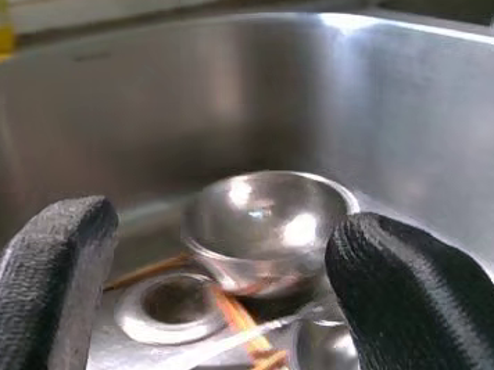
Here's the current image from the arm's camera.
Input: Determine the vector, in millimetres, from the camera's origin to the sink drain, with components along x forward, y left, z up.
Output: (498, 16, -124)
